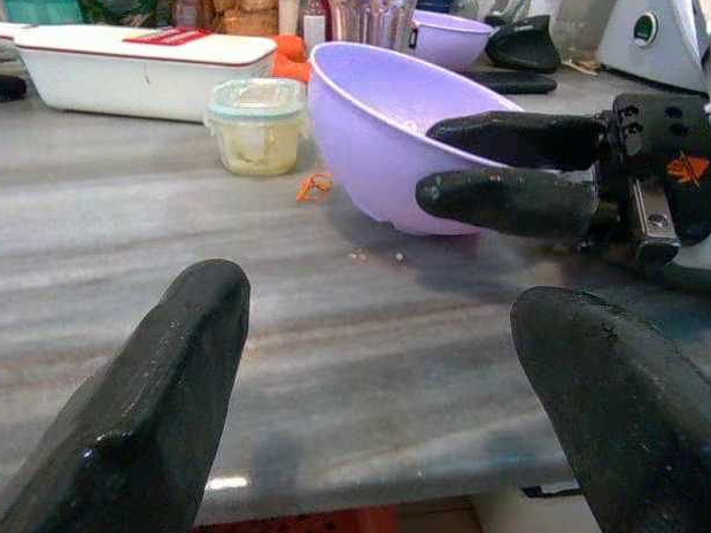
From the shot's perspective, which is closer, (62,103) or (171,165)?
(171,165)

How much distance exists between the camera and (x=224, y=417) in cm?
8.7

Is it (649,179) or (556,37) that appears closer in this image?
(649,179)

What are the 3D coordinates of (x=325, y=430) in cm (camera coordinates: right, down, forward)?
(-1.0, 5.2, 14.8)

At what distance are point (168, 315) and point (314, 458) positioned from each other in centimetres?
8.4

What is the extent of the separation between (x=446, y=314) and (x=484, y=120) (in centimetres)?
9.2

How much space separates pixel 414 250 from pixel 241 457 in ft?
0.442

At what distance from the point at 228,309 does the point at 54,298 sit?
14.9cm

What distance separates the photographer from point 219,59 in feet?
1.152

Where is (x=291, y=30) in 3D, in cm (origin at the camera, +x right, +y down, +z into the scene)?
(-8.2, -29.9, 58.2)

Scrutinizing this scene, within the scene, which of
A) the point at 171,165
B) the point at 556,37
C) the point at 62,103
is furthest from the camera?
the point at 556,37

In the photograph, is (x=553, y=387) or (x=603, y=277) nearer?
(x=553, y=387)

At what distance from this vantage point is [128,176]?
29.7 centimetres

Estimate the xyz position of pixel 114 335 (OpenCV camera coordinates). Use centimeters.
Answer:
(-9.3, 2.7, 17.7)

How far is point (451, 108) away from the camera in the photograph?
0.292 meters

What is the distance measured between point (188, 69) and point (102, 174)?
116 mm

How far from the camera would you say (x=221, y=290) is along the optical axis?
0.281 feet

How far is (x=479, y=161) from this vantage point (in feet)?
0.575

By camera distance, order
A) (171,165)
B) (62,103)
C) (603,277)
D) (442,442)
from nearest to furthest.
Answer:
(442,442)
(603,277)
(171,165)
(62,103)

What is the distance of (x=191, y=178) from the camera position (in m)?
0.299

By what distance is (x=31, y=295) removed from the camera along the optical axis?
0.636 ft

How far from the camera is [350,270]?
0.221 meters

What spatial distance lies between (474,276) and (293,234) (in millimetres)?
95
